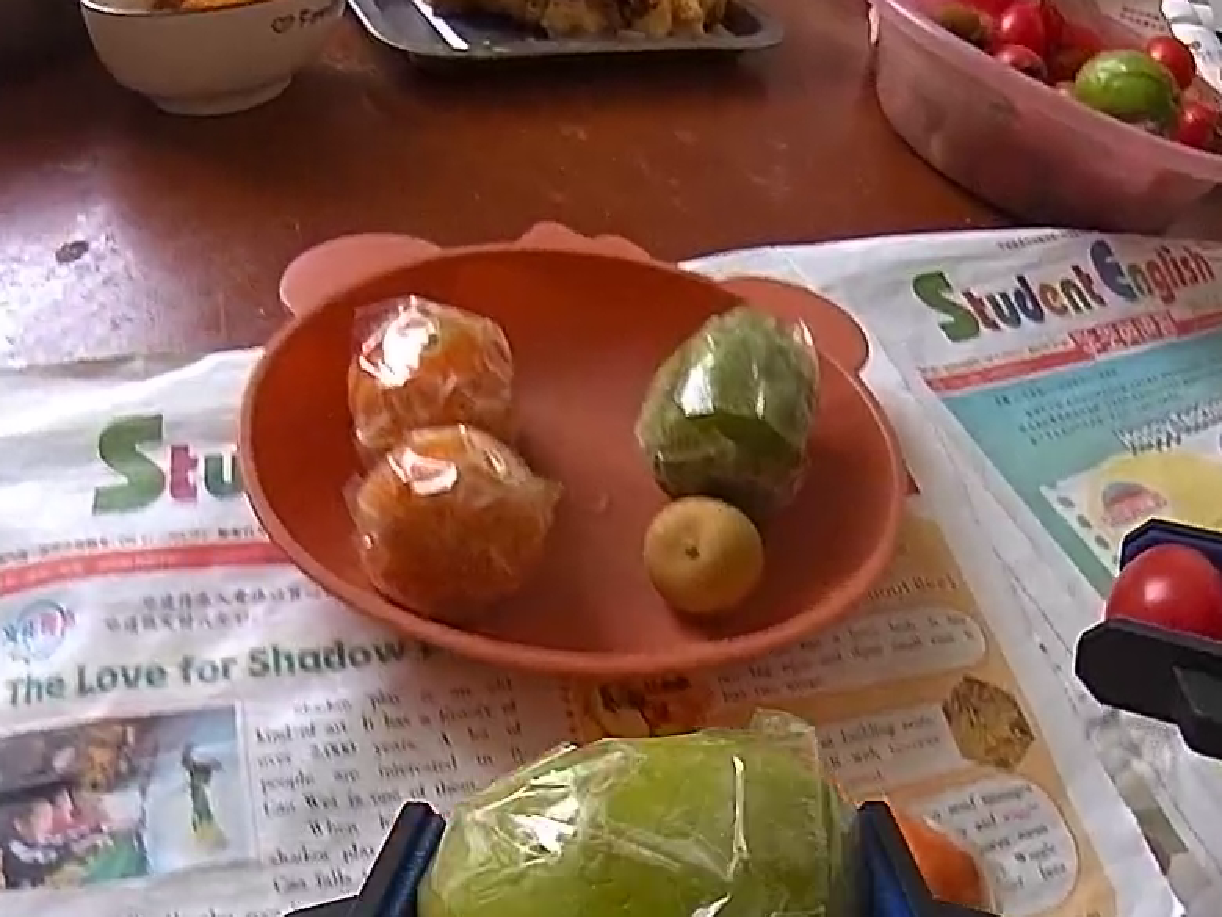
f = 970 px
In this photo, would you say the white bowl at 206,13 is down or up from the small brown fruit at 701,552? Up
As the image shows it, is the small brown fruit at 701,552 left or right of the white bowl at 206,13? Right
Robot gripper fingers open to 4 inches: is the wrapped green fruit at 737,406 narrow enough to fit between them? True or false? True
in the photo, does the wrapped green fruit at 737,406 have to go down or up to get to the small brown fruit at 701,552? Down
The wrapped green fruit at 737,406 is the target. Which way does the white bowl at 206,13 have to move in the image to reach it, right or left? Right
